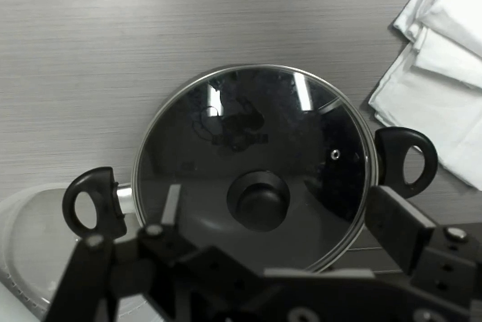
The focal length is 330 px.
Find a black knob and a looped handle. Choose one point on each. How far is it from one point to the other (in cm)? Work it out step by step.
Black knob: pixel (262, 206), depth ≈ 28.7 cm
Looped handle: pixel (391, 154), depth ≈ 32.6 cm
Offset across the image ≈ 13.9 cm
Depth offset = 32.6 - 28.7 = 3.9 cm
Total distance = √(offset across the image² + depth offset²) = √(13.9² + 3.9²) = 14.4 cm
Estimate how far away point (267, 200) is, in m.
0.286
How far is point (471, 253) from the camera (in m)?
0.111
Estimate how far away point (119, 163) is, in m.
0.441
